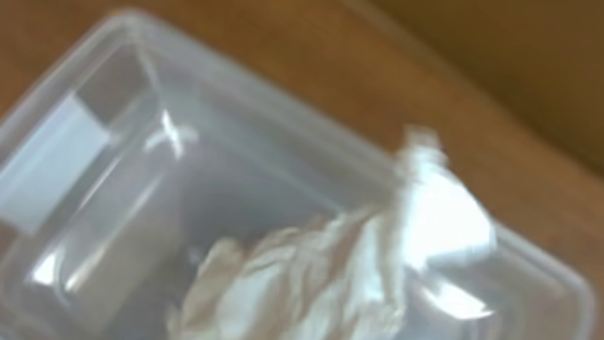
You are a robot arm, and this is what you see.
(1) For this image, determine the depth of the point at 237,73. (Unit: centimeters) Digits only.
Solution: 30.9
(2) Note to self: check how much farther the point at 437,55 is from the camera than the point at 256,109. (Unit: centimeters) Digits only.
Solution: 9.7
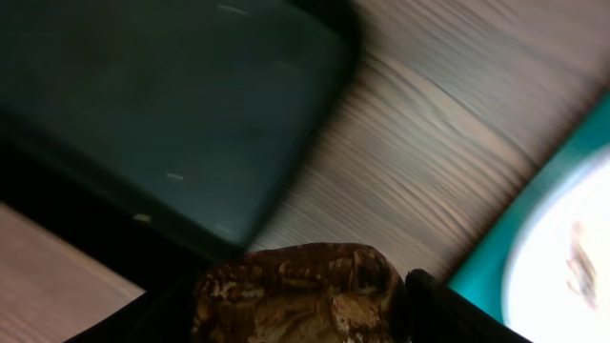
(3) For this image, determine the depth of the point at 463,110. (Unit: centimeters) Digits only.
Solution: 17.1
